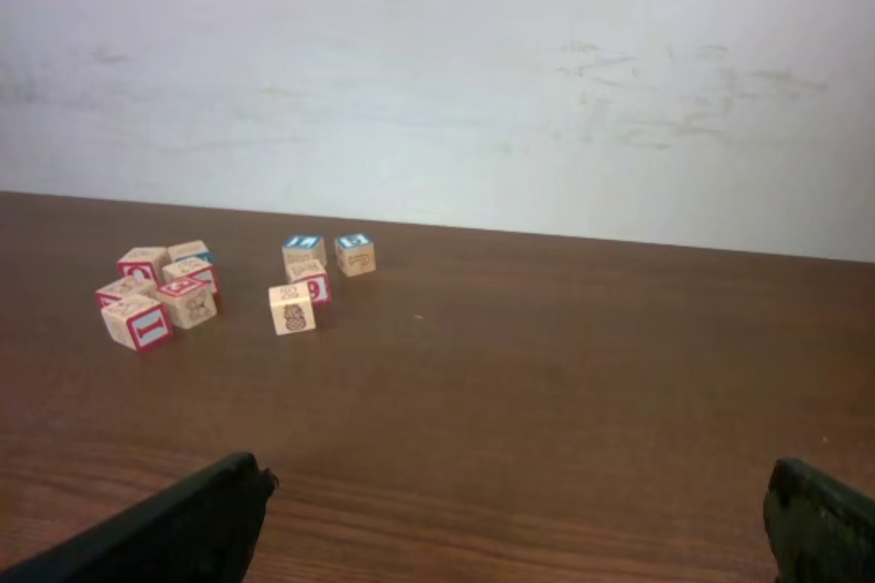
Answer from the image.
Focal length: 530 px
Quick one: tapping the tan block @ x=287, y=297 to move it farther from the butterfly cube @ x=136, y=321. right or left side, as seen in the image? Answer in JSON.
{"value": "left"}

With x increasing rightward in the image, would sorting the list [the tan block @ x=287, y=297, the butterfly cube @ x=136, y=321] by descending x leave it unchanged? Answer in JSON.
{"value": "yes"}

